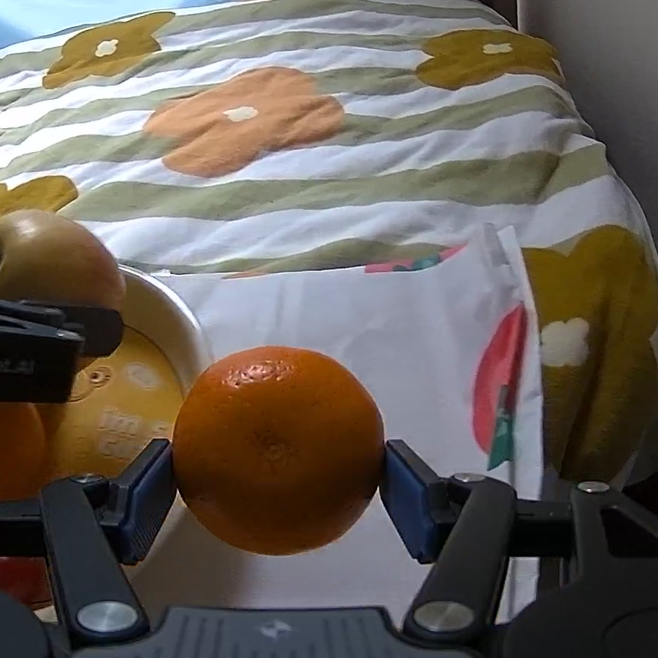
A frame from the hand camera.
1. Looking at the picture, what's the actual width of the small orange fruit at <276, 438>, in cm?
~4.8 centimetres
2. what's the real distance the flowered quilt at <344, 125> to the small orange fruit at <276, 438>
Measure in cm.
~67.6 centimetres
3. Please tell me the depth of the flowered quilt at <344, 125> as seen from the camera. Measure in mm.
~730 millimetres
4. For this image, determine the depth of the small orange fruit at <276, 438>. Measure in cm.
~12.1 centimetres
